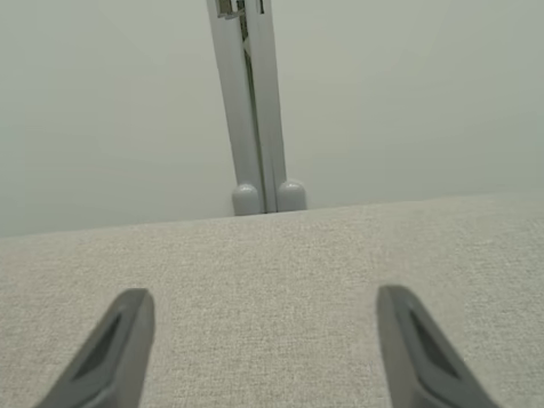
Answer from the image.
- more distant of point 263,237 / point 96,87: point 96,87
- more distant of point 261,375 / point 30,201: point 30,201
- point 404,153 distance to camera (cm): 79.5
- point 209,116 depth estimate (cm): 78.3
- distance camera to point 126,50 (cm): 74.6
